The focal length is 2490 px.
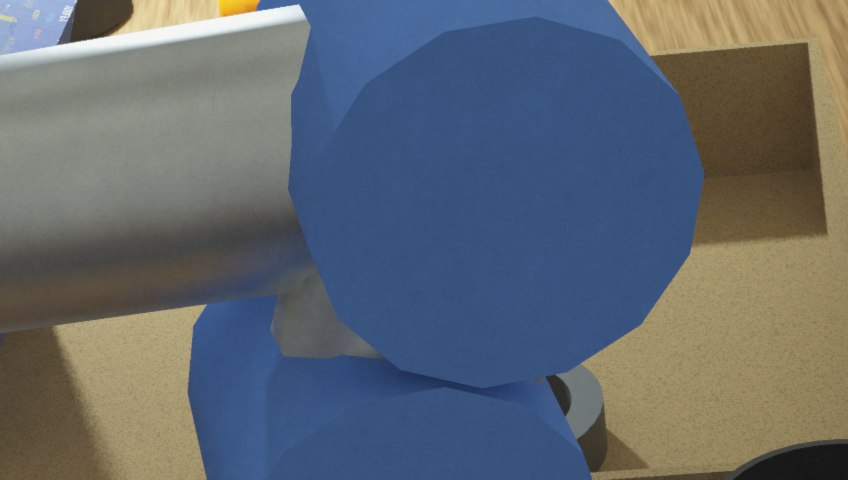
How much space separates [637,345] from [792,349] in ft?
0.235

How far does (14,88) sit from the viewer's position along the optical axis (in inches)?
28.12

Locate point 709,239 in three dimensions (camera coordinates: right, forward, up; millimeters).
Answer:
(142, 1242, 0)

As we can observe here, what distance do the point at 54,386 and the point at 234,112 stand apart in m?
0.522

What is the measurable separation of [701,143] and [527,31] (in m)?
0.665

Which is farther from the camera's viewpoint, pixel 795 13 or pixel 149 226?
pixel 795 13

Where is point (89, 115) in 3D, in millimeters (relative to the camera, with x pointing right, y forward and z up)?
(-94, 700, 35)

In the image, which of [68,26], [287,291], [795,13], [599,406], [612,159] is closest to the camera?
[612,159]

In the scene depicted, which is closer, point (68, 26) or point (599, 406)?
point (599, 406)

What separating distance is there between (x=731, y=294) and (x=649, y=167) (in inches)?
21.06

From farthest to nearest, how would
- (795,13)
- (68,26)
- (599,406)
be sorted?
(795,13)
(68,26)
(599,406)

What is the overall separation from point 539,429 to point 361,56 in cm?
11.9

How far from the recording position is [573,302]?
677 mm

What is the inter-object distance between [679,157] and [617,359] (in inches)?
19.27

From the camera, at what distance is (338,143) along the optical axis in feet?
2.110

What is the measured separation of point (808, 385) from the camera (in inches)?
43.61

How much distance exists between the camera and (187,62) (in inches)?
27.58

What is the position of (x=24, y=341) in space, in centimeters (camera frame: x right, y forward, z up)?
(-19.7, 122.8, -5.0)

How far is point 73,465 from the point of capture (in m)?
1.118

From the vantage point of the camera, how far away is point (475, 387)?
687 millimetres

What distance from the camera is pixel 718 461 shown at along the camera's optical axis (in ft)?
3.481

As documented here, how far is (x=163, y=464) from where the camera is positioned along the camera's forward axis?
111.0 centimetres

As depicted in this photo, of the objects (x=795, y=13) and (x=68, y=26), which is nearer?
(x=68, y=26)
